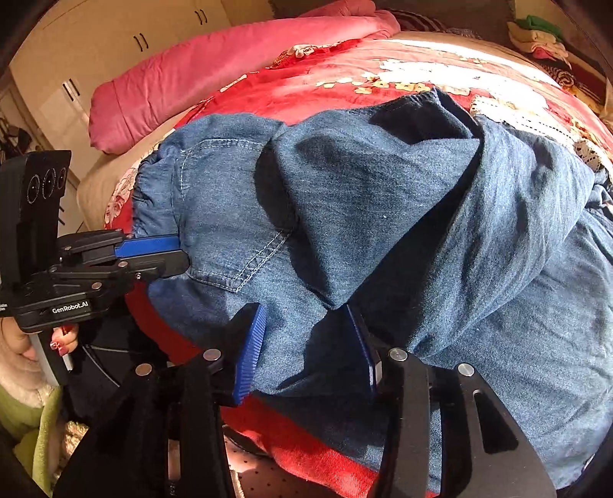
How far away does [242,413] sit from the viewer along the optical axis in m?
0.119

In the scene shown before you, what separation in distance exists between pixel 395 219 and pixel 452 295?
1.59 inches

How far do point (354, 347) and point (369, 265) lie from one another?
0.037m

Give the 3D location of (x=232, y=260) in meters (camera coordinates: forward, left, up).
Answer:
(0.127, 0.040, -0.005)

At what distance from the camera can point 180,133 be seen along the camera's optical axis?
6.19 inches

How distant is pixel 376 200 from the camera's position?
0.097 metres

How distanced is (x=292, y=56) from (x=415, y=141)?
54.5cm

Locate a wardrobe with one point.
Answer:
(96, 46)

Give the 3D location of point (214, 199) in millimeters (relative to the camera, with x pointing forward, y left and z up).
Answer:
(144, 59, 35)

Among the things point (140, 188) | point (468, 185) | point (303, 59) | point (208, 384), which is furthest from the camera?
point (303, 59)

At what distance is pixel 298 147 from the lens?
11.8 centimetres

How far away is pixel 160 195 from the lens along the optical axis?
15.9 cm

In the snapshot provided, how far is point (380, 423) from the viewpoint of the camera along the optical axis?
0.079m

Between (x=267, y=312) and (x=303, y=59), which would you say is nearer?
(x=267, y=312)

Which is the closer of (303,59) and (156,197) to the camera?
(156,197)

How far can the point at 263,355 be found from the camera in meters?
0.107

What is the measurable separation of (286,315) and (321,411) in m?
0.052

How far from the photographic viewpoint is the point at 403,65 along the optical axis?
0.860ft
